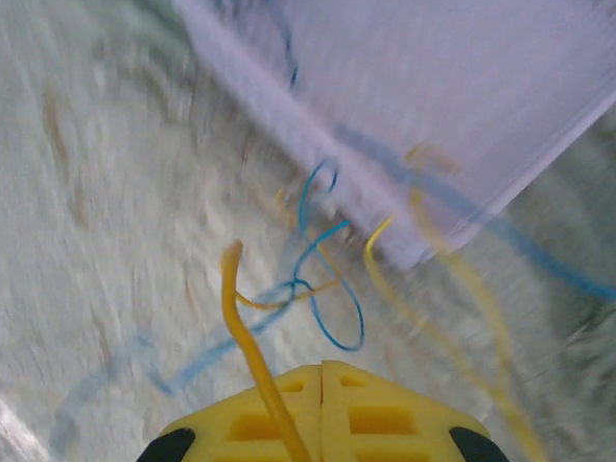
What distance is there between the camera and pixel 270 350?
253mm

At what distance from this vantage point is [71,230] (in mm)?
271

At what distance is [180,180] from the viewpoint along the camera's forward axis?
0.289 m

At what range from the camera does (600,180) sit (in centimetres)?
31.2

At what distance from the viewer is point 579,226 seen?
0.297m

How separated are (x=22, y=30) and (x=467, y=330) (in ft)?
1.325

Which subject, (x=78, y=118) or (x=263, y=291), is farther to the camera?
(x=78, y=118)

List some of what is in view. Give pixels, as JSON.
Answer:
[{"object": "orange-yellow cable", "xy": [239, 326]}]

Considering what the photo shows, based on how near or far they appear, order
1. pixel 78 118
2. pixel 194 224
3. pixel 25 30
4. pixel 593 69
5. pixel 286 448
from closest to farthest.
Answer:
pixel 286 448
pixel 194 224
pixel 78 118
pixel 25 30
pixel 593 69

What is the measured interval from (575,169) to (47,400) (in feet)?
1.302

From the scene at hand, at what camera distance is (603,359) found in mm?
263

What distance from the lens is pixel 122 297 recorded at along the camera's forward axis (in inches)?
10.17

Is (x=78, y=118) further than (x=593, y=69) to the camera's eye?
No

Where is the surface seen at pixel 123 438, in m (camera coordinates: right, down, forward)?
(-0.104, 0.117, 0.231)

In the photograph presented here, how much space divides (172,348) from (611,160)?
1.174 feet

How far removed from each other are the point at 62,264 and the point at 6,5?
23.2cm

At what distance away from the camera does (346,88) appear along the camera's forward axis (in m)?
0.323

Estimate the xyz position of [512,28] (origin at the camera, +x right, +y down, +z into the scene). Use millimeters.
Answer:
(183, -181, 358)
